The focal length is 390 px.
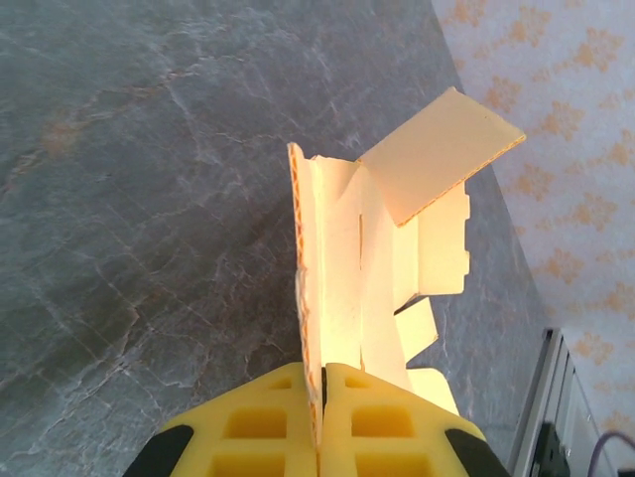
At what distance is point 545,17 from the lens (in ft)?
1.747

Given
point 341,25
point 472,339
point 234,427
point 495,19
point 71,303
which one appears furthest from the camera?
point 495,19

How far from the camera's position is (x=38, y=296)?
0.133 m

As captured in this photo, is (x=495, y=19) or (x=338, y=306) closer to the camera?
(x=338, y=306)

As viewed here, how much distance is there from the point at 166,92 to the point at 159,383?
13.5cm

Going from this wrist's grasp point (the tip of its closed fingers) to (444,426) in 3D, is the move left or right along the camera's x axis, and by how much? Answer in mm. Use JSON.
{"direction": "right", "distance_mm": 20}

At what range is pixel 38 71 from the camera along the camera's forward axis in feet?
0.494

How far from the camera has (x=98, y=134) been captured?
162mm

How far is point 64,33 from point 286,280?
0.498ft

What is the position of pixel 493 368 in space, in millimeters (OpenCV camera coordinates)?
(187, 133, 401)

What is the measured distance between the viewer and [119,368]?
14.6cm

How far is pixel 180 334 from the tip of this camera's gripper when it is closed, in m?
0.094

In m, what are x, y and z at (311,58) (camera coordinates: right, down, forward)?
(-0.001, -0.136, 0.293)

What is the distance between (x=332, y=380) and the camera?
80 millimetres

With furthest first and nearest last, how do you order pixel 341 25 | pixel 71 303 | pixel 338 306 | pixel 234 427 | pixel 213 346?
pixel 341 25
pixel 213 346
pixel 71 303
pixel 338 306
pixel 234 427

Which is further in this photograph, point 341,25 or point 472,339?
point 472,339

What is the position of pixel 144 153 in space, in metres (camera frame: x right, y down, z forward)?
(-0.076, -0.039, 0.175)

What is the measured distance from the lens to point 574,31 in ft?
1.695

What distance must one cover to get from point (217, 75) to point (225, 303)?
12.8 cm

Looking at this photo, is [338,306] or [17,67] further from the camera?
[17,67]

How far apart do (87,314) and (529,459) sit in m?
0.440

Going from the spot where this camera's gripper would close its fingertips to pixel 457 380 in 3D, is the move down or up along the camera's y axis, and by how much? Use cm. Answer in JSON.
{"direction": "down", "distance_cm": 8.8}

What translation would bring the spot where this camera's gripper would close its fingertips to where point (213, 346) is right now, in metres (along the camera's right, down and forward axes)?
(-0.046, 0.014, 0.083)

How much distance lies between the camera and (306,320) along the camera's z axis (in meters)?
0.068

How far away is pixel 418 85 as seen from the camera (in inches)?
17.34

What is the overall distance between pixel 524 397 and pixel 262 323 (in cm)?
39.3

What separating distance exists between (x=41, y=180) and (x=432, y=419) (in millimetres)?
152
